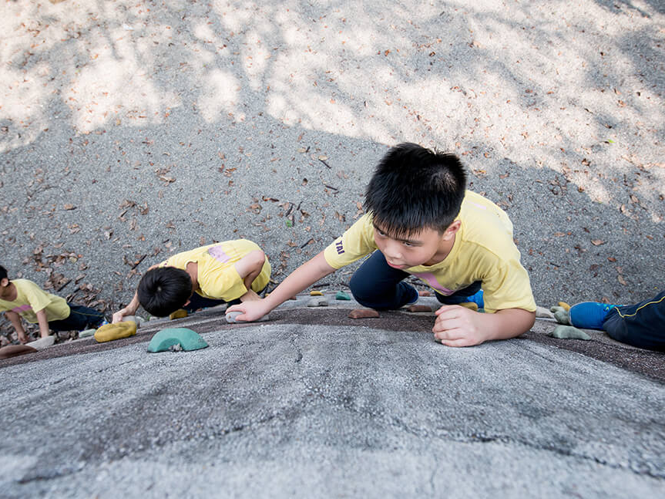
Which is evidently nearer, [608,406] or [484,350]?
[608,406]

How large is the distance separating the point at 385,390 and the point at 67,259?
16.4 feet

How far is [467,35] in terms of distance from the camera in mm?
6759

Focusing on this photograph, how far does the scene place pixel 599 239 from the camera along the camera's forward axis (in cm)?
450

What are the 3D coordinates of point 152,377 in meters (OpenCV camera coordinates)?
(-0.70, 0.49, 1.33)

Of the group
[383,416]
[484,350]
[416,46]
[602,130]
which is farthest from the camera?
[416,46]

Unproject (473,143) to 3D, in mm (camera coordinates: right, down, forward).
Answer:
(2172, -1632, 5478)

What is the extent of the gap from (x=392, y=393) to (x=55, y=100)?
7.71m

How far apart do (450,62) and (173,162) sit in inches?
202

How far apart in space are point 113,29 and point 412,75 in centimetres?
599

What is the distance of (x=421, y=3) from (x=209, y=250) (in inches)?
276

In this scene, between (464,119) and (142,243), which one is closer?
(142,243)

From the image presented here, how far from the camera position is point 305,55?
6583mm

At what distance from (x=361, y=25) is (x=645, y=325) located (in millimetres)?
6915

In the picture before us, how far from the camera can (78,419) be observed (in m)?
0.95

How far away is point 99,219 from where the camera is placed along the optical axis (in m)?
4.87

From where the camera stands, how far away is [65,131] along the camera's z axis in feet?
18.8

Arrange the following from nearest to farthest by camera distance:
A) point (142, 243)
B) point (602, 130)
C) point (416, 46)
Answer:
1. point (142, 243)
2. point (602, 130)
3. point (416, 46)

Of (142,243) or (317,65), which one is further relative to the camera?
(317,65)

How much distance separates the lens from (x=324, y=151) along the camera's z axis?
5499 mm

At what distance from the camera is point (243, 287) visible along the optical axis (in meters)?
3.30

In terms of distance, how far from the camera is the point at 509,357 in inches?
64.4

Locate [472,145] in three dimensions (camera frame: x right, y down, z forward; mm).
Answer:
(2154, -1604, 5462)
